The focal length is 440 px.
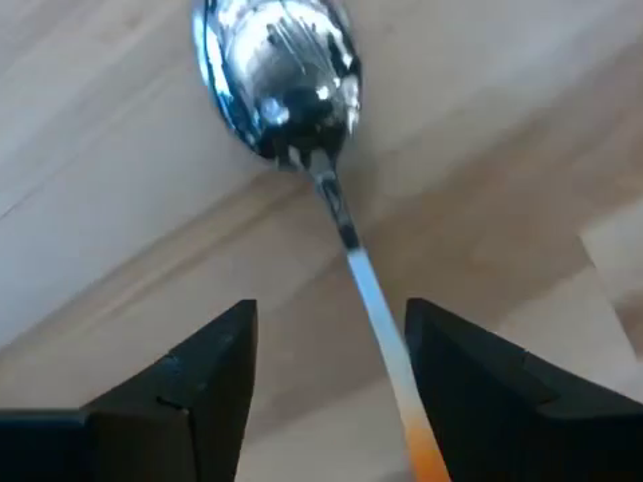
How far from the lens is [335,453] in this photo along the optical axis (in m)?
0.130

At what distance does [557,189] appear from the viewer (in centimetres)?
10.9

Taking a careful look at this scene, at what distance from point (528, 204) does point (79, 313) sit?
121 millimetres

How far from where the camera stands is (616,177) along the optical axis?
108 millimetres

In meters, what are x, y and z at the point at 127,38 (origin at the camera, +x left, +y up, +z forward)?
(0.044, 0.046, 0.095)

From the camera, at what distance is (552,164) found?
0.351 ft

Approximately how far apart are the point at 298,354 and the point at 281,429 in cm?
2.6

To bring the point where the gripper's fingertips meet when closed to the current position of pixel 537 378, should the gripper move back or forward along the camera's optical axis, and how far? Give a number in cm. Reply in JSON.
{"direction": "back", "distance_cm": 4.2}

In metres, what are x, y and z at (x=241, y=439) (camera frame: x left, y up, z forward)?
(0.016, -0.040, 0.087)

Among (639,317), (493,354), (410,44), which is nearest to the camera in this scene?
(493,354)

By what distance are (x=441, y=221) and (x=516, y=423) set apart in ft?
0.183

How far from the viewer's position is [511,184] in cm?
10.8

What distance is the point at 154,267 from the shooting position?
11.1cm

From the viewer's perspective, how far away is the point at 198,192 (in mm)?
106

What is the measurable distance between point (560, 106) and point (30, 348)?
0.498 feet

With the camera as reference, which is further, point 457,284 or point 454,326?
point 457,284

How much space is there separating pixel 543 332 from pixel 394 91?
0.076m

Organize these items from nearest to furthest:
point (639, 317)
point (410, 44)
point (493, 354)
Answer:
point (493, 354) < point (410, 44) < point (639, 317)

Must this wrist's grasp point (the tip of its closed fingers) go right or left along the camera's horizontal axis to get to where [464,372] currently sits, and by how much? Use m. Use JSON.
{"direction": "right", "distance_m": 0.022}

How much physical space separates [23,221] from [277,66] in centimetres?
7.7

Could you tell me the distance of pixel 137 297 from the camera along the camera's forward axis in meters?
0.114

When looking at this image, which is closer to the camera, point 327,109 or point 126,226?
point 327,109

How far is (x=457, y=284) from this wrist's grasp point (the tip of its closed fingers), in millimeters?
33

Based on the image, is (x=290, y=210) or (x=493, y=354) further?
(x=290, y=210)

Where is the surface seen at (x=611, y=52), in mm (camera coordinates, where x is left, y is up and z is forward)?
(-65, 42, 100)

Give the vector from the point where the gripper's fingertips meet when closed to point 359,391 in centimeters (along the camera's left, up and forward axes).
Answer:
(-0.7, -2.3, 1.4)

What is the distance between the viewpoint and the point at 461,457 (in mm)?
81
